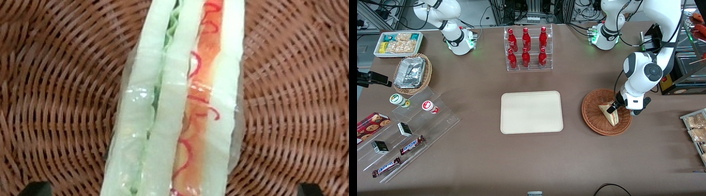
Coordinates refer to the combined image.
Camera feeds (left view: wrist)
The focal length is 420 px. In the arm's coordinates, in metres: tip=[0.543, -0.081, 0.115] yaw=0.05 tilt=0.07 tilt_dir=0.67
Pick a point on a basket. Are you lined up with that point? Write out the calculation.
Basket: pixel (13, 63)
Spot straight below the gripper: (177, 189)
Offset right in the picture ~ -0.101 m
Offset up in the picture ~ 0.037 m
Picture right, in the arm's axes = (cos(yaw), sin(yaw)) = (cos(0.05), sin(0.05)) = (0.999, 0.050)
Picture up, in the arm's axes = (-sin(yaw), cos(yaw)) = (-0.050, 0.999)
Move = offset right * picture right + offset up * picture up = -0.101 * (0.999, 0.050) + 0.037 * (-0.050, 0.999) = (-0.103, 0.032) m
Target = tip + move = (0.543, -0.081) + (-0.103, 0.032) = (0.440, -0.049) m
Length of the move = sqrt((-0.103)**2 + 0.032**2) = 0.108 m
Lined up (within 0.02 m)? 0.108 >= 0.02, so no
